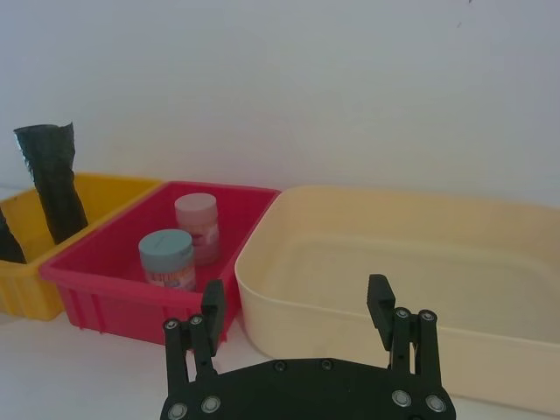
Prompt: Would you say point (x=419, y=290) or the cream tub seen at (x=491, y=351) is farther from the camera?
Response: The more distant is point (x=419, y=290).

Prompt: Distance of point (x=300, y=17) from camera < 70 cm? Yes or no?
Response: Yes.

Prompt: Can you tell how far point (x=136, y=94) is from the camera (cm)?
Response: It's about 54.1 cm away.

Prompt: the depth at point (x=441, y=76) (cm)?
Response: About 43.7 cm from the camera.

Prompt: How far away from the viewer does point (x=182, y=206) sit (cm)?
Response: The camera is 40.7 cm from point (x=182, y=206).

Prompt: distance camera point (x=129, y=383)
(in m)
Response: I'd say 0.286 m.

